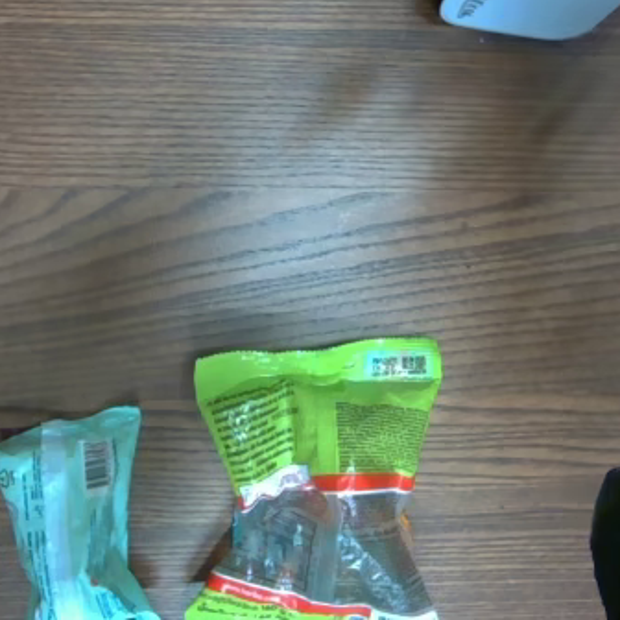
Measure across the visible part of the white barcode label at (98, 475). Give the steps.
Actual span ≈ 2.6 cm
Opposite edges: (96, 442), (100, 494)
Apparent span = √((100 - 96)² + (494 - 442)²) = 52 px
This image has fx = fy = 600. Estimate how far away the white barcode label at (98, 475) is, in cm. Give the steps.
Distance = focal length · actual span / apparent span = 600 · 2.6 / 52 = 30.0 cm
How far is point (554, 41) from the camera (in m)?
0.35
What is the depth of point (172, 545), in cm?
34.8
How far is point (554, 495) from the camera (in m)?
0.37
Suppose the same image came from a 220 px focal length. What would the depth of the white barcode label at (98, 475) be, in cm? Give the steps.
Distance = focal length · actual span / apparent span = 220 · 2.6 / 52 = 11.0 cm
